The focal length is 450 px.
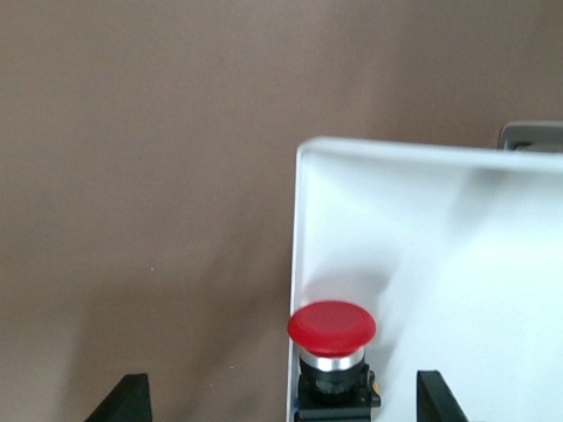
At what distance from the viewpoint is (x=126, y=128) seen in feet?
1.154

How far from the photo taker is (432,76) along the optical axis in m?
0.331

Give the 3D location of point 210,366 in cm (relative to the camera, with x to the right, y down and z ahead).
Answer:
(-6.2, 13.6, 39.9)

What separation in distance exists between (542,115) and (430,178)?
20.2 centimetres

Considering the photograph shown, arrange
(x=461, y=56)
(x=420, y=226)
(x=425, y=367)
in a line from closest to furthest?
(x=420, y=226) < (x=425, y=367) < (x=461, y=56)

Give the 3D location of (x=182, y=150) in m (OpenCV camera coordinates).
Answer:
(-0.076, -0.047, 0.354)

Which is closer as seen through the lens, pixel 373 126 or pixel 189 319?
pixel 373 126

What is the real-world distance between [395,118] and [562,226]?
0.167m

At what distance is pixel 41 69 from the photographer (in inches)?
13.55

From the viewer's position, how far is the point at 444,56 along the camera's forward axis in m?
0.327

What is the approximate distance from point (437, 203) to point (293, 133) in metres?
0.168

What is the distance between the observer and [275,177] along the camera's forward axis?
356 mm

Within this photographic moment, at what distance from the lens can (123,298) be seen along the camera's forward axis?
0.386 meters

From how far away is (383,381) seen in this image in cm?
23.1

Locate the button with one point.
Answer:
[334, 382]

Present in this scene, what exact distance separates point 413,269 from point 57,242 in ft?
0.961

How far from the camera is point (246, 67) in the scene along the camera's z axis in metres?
0.337

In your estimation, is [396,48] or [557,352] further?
[396,48]
